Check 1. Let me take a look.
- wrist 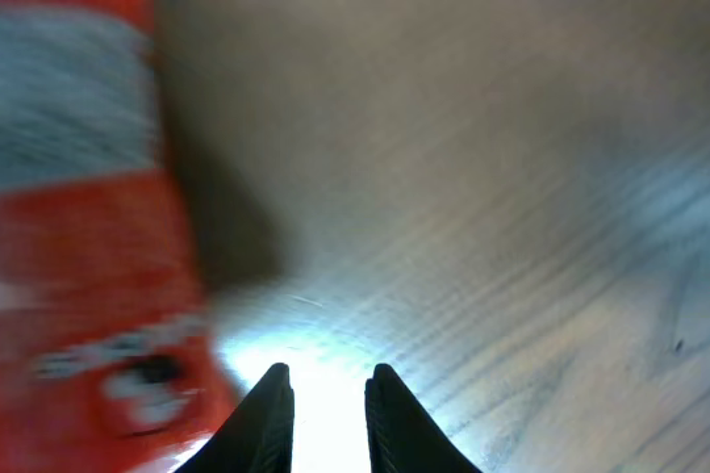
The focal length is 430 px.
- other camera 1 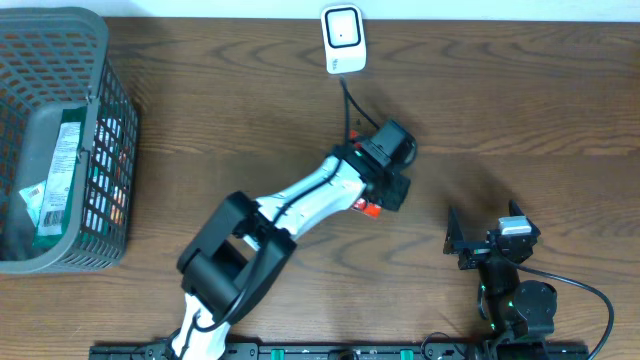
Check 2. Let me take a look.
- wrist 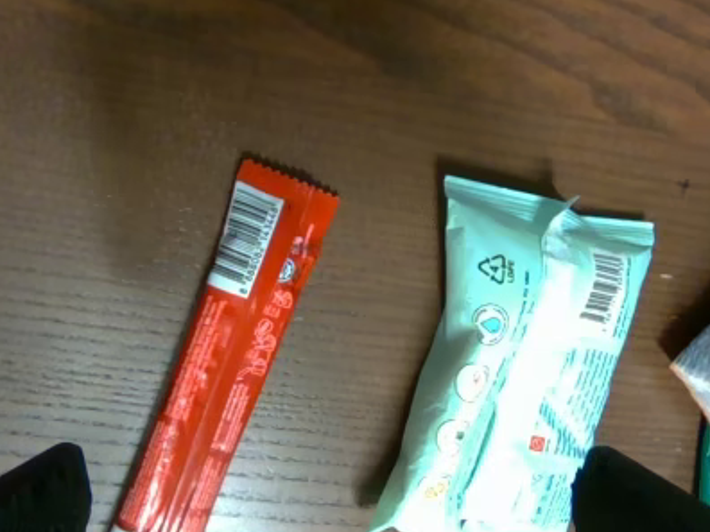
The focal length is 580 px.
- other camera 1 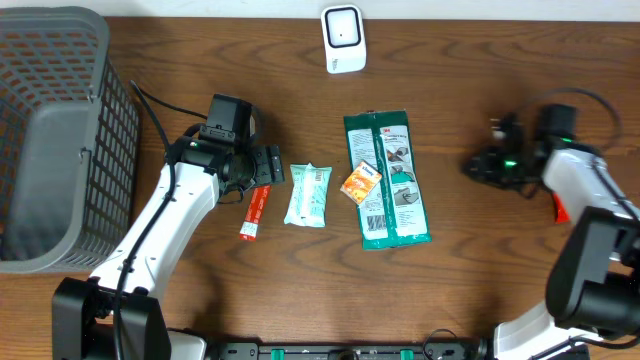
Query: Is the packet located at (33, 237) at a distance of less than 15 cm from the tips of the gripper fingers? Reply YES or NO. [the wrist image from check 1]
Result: YES
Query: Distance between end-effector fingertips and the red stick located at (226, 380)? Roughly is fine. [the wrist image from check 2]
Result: about 10 cm
